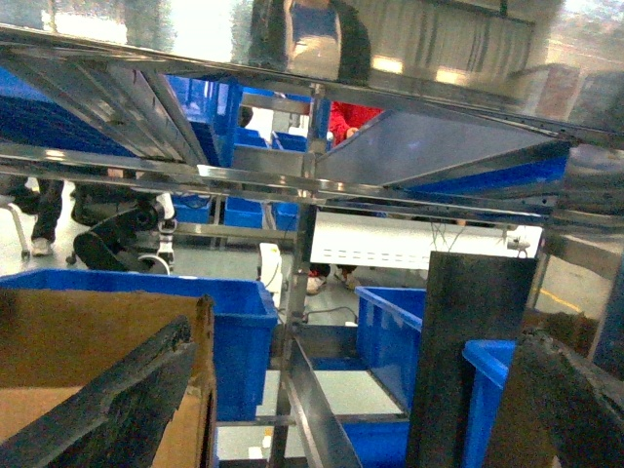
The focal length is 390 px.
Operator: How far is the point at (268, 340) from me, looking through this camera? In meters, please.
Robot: Roughly 0.614 meters.
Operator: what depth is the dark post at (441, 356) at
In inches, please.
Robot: The dark post at (441, 356) sits about 18.4 inches away.
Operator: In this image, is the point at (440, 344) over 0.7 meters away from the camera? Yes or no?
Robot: no
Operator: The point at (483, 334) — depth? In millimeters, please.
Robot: It's 478 millimeters away.
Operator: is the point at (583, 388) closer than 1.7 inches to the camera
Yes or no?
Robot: no
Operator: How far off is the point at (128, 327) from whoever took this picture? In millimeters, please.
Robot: The camera is 508 millimeters from the point at (128, 327).
